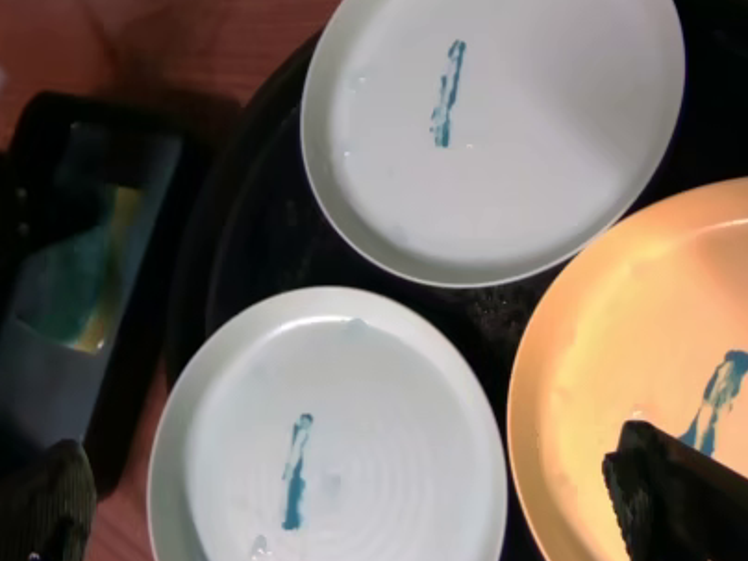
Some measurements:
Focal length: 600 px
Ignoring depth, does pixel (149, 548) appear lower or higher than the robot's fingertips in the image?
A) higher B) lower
B
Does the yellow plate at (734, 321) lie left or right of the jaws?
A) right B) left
A
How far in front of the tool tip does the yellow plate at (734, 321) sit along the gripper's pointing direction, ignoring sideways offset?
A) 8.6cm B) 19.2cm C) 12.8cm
C
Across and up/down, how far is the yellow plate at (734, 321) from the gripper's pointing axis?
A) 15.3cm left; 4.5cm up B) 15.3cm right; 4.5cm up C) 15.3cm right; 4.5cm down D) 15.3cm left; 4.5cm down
C
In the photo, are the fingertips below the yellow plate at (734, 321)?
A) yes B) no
A
